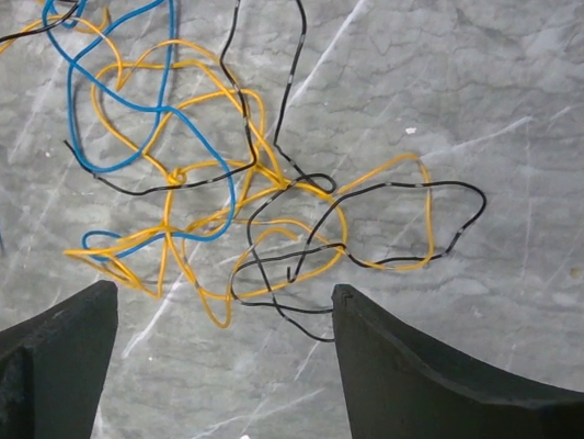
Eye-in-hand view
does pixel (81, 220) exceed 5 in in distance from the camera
Yes.
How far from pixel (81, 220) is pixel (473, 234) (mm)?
I get 188 mm.
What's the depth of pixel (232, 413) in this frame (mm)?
251 mm.
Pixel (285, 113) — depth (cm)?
About 21.4 cm.
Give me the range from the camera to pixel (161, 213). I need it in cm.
23.0 cm from the camera.
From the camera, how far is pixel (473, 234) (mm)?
Maybe 219 mm.
